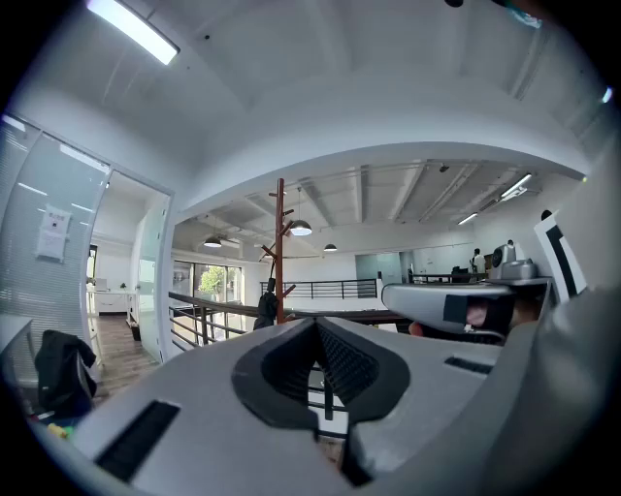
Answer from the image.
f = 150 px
What's the as-the-crow-flies distance from the surface at column 245, row 286 to the surface at column 338, row 185?
Answer: It comes to 6.11m.
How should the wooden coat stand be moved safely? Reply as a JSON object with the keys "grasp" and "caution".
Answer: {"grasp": "hold the upright central pole", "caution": "keep it upright and avoid pulling on the pegs or dropping what hangs on it"}
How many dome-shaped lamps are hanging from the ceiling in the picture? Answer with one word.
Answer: Three
What's the depth of the stand @ column 277, row 245 in this frame?
Answer: 0.66m.
What depth does the camera see the surface at column 292, row 282 at?
Answer: That's 6.74m.
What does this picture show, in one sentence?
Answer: A fisheye view past a grey and black gripper shows a bright, white-walled upper-floor space with dark railings, a wooden coat stand, and an open door to another room on the left.
